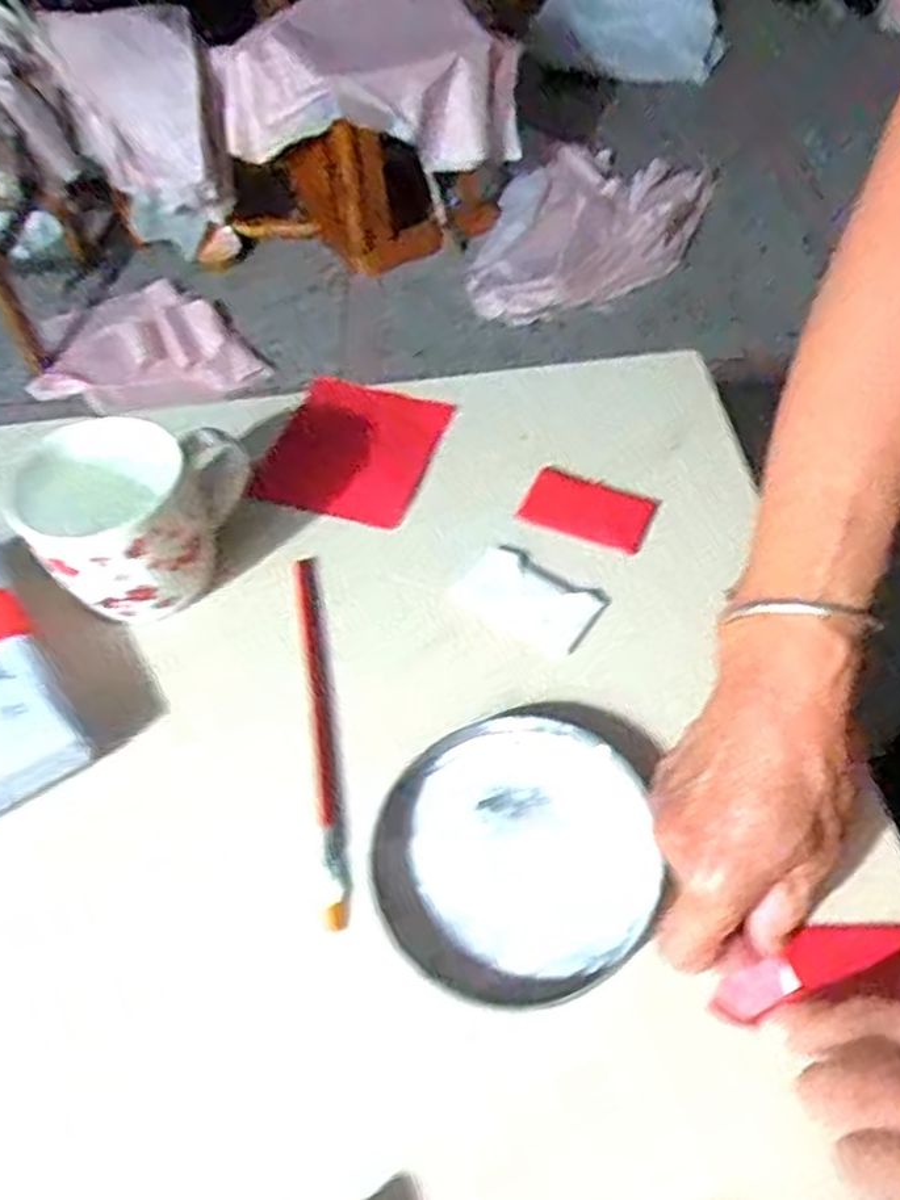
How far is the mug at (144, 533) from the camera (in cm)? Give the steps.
Opposite edges: (5, 499), (240, 498)
True span parallel to the image plane ≈ 12.6 cm
Span in pixels = √((240 - 5)² + (499 - 498)²) = 235 px
Focal length ≈ 870 px
Depth = focal length · true span / span in pixels = 870 · 12.6 / 235 = 46.6 cm
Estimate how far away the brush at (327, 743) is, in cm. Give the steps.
Opposite edges: (308, 557), (341, 931)
True span parallel to the image plane ≈ 18.9 cm
Span in pixels = √((341 - 308)² + (931 - 557)²) = 375 px
Depth = focal length · true span / span in pixels = 870 · 18.9 / 375 = 43.8 cm
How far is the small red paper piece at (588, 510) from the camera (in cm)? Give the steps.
Opposite edges: (528, 491), (649, 530)
True span parallel to the image plane ≈ 7.6 cm
Span in pixels = √((649 - 528)² + (530 - 491)²) = 127 px
Depth = focal length · true span / span in pixels = 870 · 7.6 / 127 = 52.1 cm
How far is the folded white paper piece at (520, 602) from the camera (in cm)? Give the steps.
Opposite edges: (465, 571), (587, 634)
True span parallel to the image plane ≈ 7.7 cm
Span in pixels = √((587 - 465)² + (634 - 571)²) = 137 px
Depth = focal length · true span / span in pixels = 870 · 7.7 / 137 = 48.9 cm
